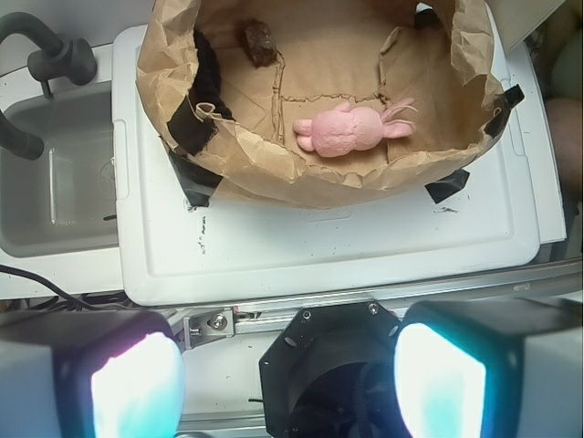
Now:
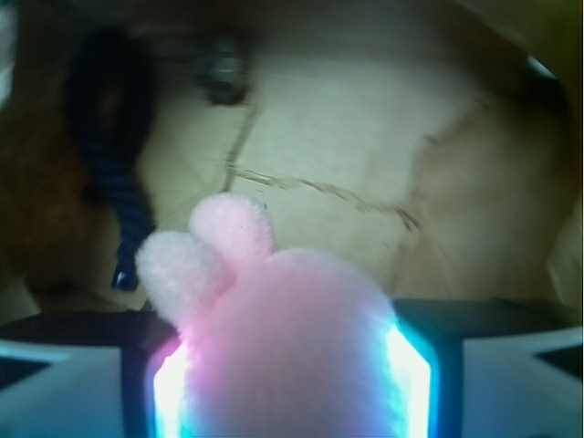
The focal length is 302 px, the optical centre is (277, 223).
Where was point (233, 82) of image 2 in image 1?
[273, 48]
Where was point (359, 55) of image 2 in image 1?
[330, 25]
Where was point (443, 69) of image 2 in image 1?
[375, 23]
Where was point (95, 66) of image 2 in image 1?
[200, 47]
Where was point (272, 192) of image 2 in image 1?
[306, 105]
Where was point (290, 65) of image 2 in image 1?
[295, 37]
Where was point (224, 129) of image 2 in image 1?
[268, 78]
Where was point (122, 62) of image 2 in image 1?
[205, 48]
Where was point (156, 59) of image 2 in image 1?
[214, 49]
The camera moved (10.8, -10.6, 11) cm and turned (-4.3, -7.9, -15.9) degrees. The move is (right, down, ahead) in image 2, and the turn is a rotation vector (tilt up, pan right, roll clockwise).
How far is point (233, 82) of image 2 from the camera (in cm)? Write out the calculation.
Match in image 1: (273, 48)
Lens distortion: small
With the camera's turn undone = (273, 48) rotated by (4.3, 7.9, 15.9) degrees = (370, 25)
Disparity in x = 370 − 233 = 137 px
Pixels from centre = 370 − 277 = 93 px
Depth = (focal length × move right − pixels from centre × move ahead) / disparity = (302 × 10.8 − 93 × 11) / 137 = (3261.6 − 1023) / 137 = 2238.6 / 137 = 16.3 cm
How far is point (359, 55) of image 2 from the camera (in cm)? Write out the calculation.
Match in image 1: (330, 25)
Lens distortion: too large to triangulate
Depth ≈ 16.7 cm
